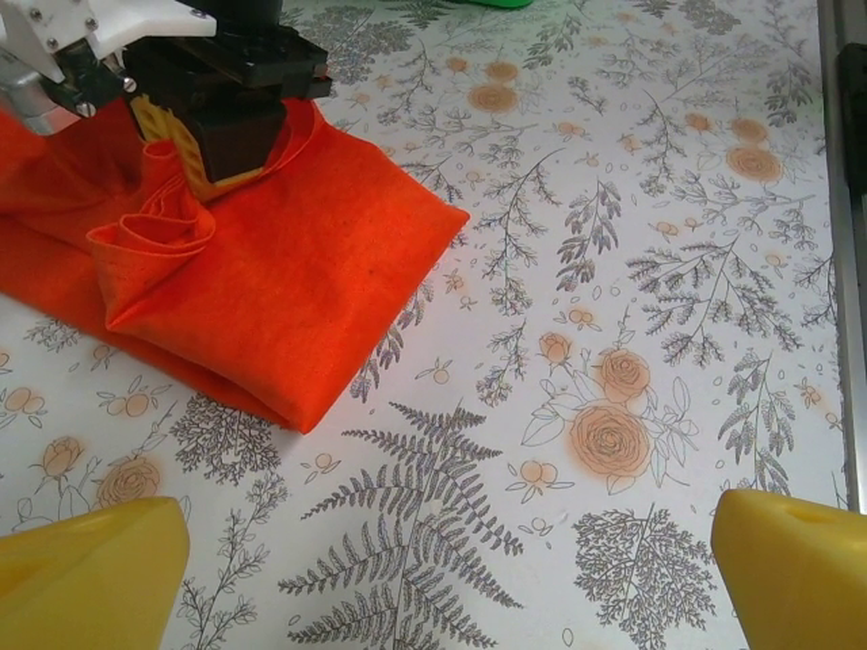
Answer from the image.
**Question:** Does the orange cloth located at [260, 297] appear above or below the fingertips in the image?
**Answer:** Above.

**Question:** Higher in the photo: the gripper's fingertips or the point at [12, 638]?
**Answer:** The gripper's fingertips.

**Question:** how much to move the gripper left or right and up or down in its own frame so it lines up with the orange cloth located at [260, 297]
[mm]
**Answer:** 91 mm left, 30 mm down.

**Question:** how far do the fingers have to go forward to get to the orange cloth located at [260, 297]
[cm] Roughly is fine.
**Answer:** ~17 cm.

